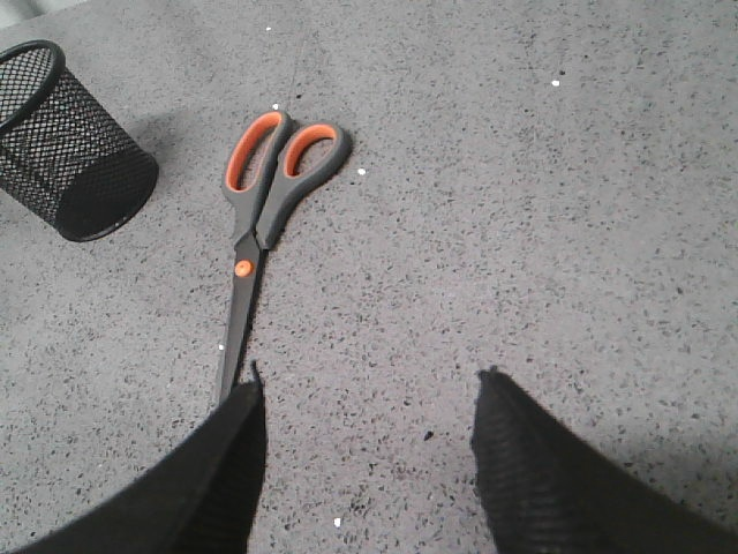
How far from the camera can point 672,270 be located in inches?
9.45

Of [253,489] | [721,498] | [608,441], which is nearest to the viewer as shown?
[253,489]

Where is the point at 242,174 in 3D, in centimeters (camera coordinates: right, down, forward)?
(-8.3, -5.7, 36.1)

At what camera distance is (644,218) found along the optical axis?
258 millimetres

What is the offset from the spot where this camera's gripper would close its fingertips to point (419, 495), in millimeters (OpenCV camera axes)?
(17, 59, 107)

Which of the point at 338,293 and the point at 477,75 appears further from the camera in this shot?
the point at 477,75

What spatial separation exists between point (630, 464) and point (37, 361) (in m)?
0.319

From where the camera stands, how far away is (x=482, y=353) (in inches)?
9.74

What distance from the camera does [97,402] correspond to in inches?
11.98

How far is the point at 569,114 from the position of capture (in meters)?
0.306

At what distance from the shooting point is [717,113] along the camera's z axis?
276mm

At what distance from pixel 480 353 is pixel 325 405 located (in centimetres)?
7.4

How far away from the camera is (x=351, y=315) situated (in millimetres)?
281

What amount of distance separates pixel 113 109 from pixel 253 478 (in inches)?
17.70

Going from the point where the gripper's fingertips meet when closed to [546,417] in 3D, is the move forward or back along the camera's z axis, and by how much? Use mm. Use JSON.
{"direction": "back", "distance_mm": 24}

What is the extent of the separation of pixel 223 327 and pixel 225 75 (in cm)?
23.2

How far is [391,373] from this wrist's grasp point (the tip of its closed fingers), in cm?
14.1

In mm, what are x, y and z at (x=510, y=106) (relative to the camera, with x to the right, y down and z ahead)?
(78, -90, 324)

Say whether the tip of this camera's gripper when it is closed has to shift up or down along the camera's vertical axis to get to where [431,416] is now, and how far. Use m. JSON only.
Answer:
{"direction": "down", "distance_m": 0.032}

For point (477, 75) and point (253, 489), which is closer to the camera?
point (253, 489)

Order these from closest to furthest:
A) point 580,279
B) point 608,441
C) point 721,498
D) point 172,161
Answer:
point 721,498
point 608,441
point 580,279
point 172,161

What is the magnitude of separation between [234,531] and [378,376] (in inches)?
6.70

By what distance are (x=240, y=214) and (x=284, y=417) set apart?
5.07 inches

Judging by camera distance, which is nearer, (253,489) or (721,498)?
(253,489)

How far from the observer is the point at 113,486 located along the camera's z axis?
0.272 meters

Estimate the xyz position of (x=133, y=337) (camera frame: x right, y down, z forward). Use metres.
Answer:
(-0.136, 0.041, 0.321)

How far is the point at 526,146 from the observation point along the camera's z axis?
30.4 centimetres
